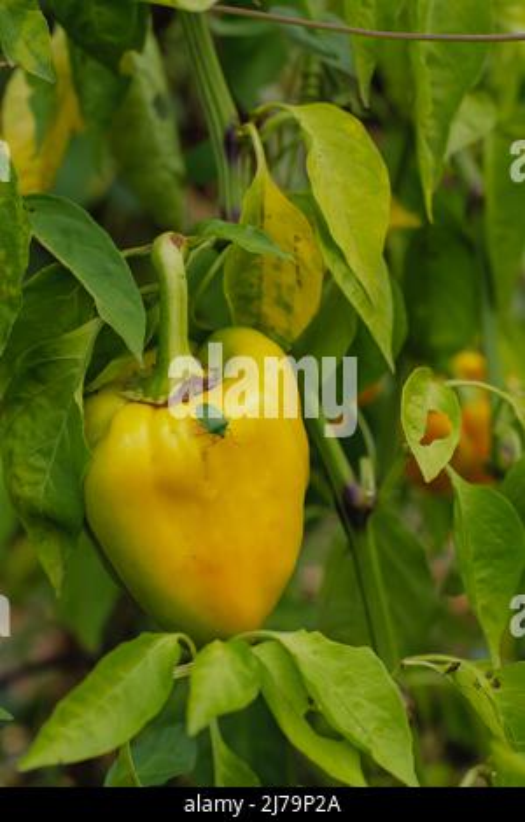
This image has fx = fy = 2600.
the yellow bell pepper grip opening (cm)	7.5
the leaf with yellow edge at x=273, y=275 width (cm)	3.6
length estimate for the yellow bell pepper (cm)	13.7
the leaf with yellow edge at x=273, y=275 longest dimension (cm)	7.2
